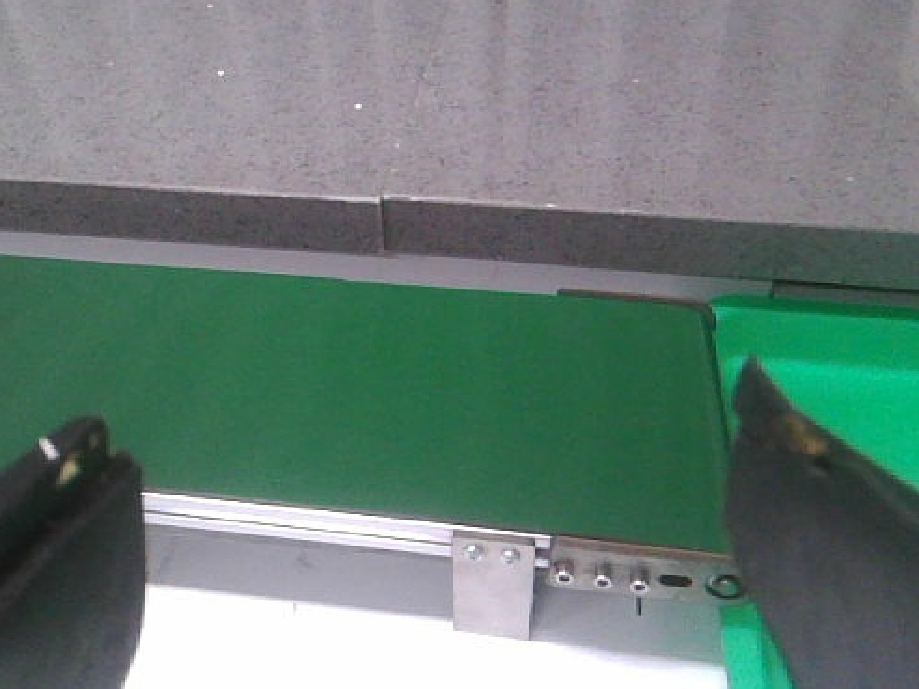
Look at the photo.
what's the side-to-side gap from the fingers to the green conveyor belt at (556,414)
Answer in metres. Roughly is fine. Best guess: 0.06m right.
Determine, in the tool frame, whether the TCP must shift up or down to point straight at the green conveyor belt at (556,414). Move down.
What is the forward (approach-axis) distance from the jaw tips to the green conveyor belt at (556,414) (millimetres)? Around 263mm to go.
